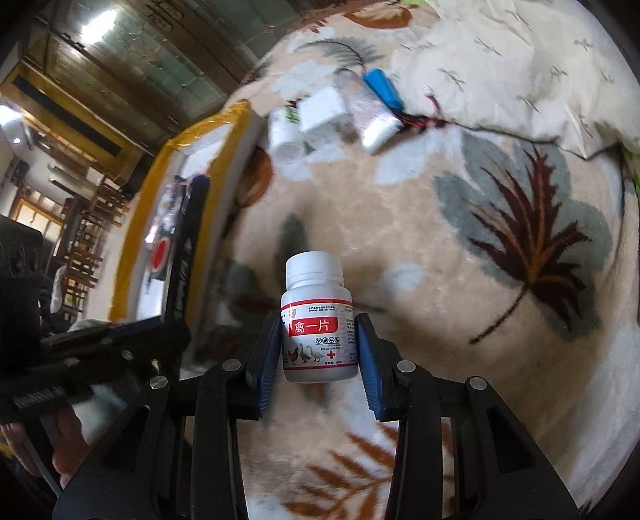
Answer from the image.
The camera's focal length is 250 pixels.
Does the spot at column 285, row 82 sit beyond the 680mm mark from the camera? No.
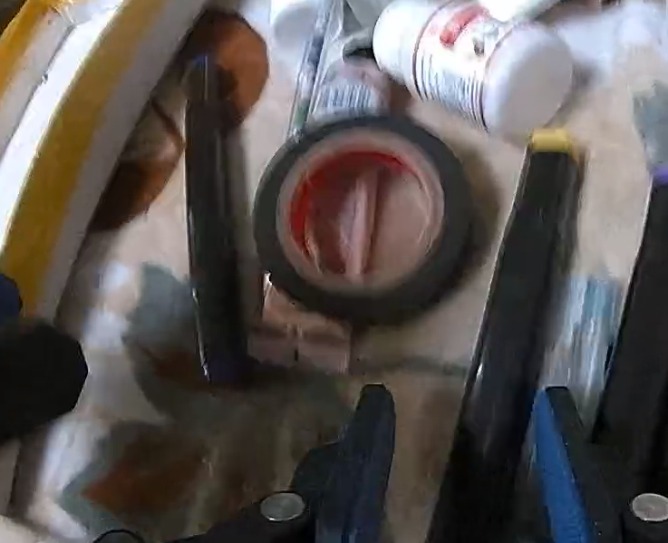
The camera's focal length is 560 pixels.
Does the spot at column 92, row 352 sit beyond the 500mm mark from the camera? No.
